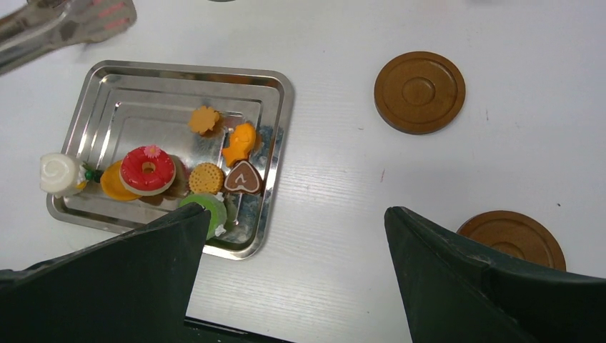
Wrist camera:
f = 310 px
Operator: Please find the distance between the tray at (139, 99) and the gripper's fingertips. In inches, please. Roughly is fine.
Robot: around 17 in
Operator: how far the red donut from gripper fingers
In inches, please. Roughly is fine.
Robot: around 13 in
